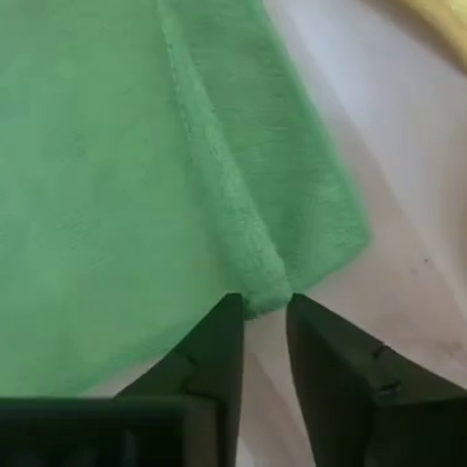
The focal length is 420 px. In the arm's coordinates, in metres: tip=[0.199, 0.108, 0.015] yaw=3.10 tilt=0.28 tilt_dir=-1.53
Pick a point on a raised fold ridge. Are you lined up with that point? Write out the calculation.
Raised fold ridge: at (260, 288)
Spot straight below the gripper: (258, 284)
Offset right in the image ≈ 0.001 m
Offset up in the image ≈ -0.001 m
Image right, in the arm's axes = (cos(yaw), sin(yaw)) = (cos(3.10), sin(3.10)) = (-0.999, 0.042)
Image up, in the arm's axes = (-sin(yaw), cos(yaw)) = (-0.042, -0.999)
Move = offset right × image right + offset up × image up = 0.001 × (-0.999, 0.042) + (-0.001) × (-0.042, -0.999) = (-0.001, 0.001) m
New position = tip + move = (0.199, 0.108) + (-0.001, 0.001) = (0.198, 0.109) m
Distance to move = √((-0.001)² + 0.001²) = 0.001 m
Lined up (within 0.02 m)? 0.001 < 0.02, so yes
